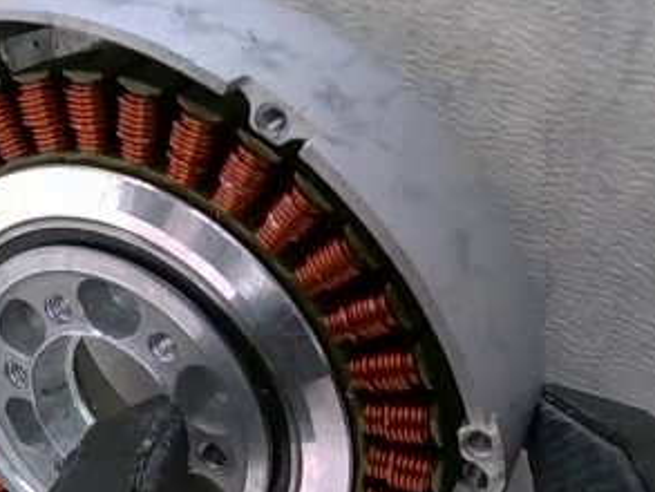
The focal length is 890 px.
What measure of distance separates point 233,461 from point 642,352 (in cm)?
4.7

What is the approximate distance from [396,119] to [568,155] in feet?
0.060

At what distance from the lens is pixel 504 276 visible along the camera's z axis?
3.74 inches

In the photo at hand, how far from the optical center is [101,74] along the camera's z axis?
0.096 metres

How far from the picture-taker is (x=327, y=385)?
9.7 cm

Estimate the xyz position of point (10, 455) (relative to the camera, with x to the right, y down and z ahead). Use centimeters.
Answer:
(-4.5, 3.0, 12.0)

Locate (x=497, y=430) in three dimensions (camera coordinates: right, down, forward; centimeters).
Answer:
(1.7, 1.8, 8.8)

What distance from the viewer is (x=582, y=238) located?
96mm

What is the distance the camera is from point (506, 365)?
92mm

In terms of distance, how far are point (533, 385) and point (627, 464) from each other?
17 millimetres

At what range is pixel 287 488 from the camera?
104 mm

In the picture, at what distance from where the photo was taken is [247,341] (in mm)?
97

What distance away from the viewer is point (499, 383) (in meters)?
0.091

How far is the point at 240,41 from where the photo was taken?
8.9cm

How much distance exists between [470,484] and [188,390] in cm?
3.3

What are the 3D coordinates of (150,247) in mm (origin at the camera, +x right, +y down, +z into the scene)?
(-20, 0, 98)

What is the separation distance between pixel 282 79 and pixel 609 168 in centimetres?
3.5

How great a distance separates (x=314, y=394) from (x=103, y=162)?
35 millimetres
